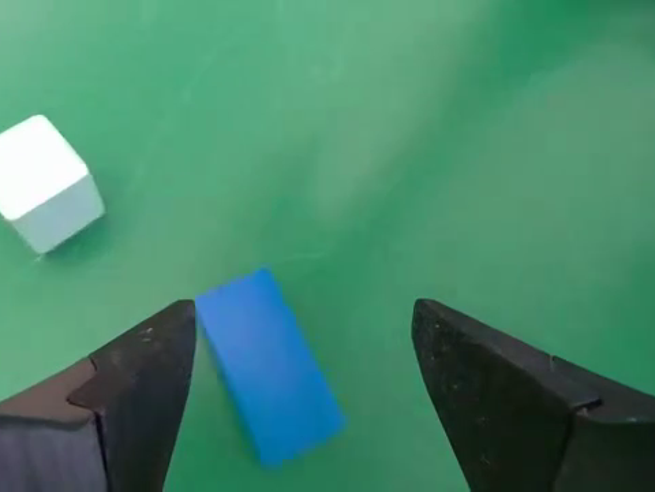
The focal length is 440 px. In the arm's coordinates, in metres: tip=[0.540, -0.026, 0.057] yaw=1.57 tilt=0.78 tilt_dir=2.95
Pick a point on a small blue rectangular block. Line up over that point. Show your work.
Small blue rectangular block: at (268, 362)
Spot straight below the gripper: (273, 357)
Gap right in the image ≈ -0.001 m
Gap up in the image ≈ -0.001 m
Image right, in the arm's axes = (cos(yaw), sin(yaw)) = (cos(1.57), sin(1.57)) = (0.001, 1.000)
Image up, in the arm's axes = (-sin(yaw), cos(yaw)) = (-1.000, 0.001)
Move = gap right × image right + gap up × image up = -0.001 × (0.001, 1.000) + (-0.001) × (-1.000, 0.001) = (0.001, -0.001) m
Target = tip + move = (0.540, -0.026) + (0.001, -0.001) = (0.541, -0.027) m
Length of the move = √(0.001² + (-0.001)²) = 0.001 m
Lined up already (within 0.02 m)? 0.001 < 0.02, so yes
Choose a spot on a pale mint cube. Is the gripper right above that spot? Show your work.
Pale mint cube: at (33, 183)
Spot straight below the gripper: (273, 357)
Gap right in the image ≈ -0.078 m
Gap up in the image ≈ 0.048 m
Image right, in the arm's axes = (cos(yaw), sin(yaw)) = (cos(1.57), sin(1.57)) = (0.001, 1.000)
Image up, in the arm's axes = (-sin(yaw), cos(yaw)) = (-1.000, 0.001)
Move = gap right × image right + gap up × image up = -0.078 × (0.001, 1.000) + 0.048 × (-1.000, 0.001) = (-0.048, -0.078) m
Target = tip + move = (0.540, -0.026) + (-0.048, -0.078) = (0.492, -0.104) m
Length of the move = √((-0.048)² + (-0.078)²) = 0.092 m
Lined up (within 0.02 m)? 0.092 ≥ 0.02, so no
